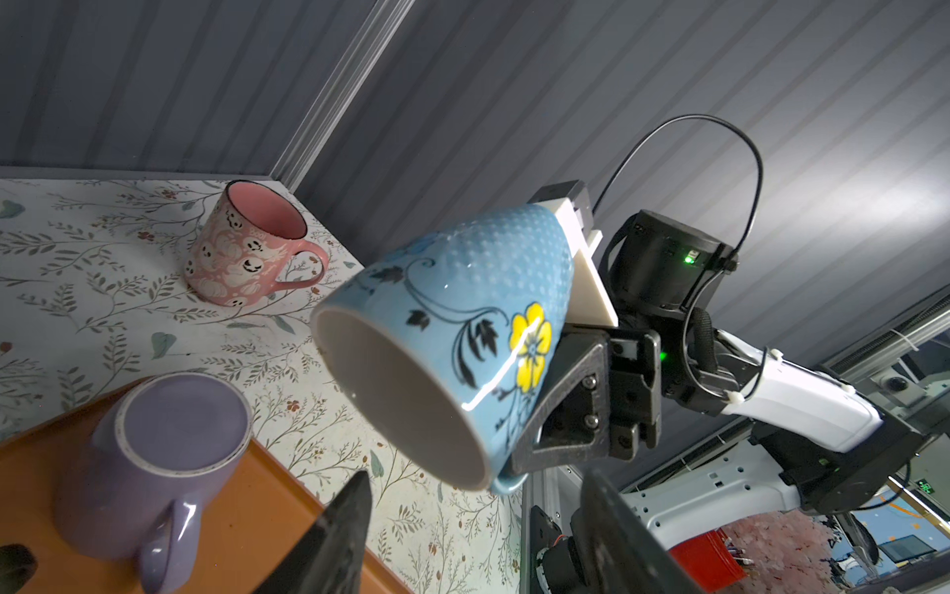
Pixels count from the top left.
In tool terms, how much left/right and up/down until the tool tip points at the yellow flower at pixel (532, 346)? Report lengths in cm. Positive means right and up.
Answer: 1.9, 2.6
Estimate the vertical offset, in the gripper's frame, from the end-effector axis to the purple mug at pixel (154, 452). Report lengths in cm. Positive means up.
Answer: -7.8
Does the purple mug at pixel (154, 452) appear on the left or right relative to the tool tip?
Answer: left
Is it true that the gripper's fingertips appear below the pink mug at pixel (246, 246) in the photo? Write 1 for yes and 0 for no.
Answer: 1
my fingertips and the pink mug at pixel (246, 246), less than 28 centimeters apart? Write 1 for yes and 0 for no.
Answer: 0
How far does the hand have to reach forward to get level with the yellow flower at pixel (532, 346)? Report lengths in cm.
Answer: 2.8
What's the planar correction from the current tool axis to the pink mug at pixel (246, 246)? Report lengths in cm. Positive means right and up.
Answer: -24.0, -2.6
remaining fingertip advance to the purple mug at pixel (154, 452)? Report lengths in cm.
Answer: 7.9
